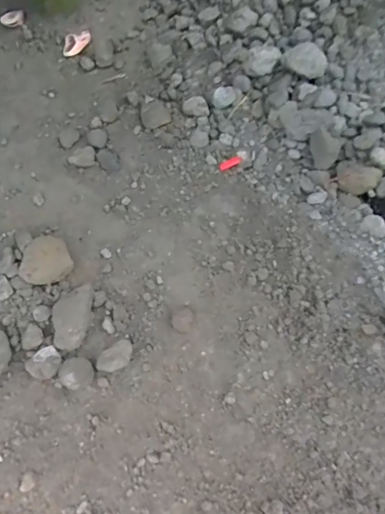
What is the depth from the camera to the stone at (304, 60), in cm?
149.5
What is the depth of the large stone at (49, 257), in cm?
140.9
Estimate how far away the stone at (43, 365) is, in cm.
126.9
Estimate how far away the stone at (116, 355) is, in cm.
128.1
